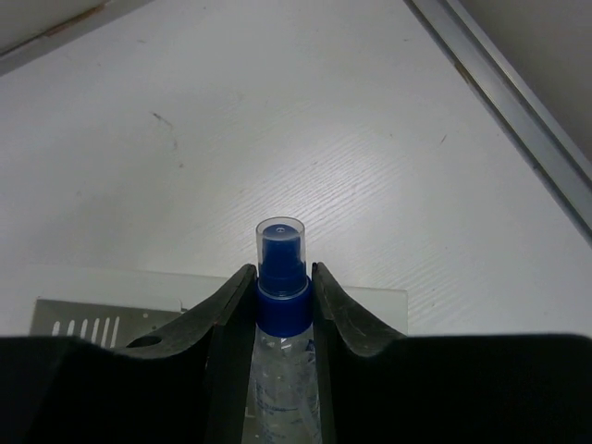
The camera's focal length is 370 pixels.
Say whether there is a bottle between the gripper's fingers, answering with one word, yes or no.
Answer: Yes
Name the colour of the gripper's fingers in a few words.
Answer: Black or very dark.
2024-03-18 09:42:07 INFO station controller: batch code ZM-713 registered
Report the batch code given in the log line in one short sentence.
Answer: The batch code is ZM-713.
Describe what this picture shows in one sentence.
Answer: A dark two-fingered gripper holds a clear plastic bottle with a blue top above a pale, scuffed surface.
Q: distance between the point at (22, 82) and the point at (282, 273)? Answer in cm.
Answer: approx. 36.4 cm
